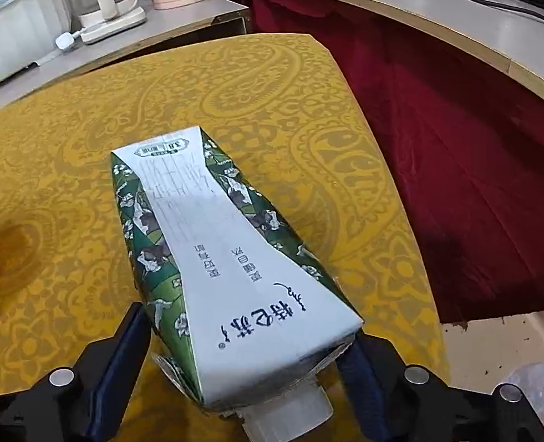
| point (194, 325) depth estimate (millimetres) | 85 |
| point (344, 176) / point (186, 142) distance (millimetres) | 87 |
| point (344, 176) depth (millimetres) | 185 |
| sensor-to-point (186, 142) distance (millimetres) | 148 |
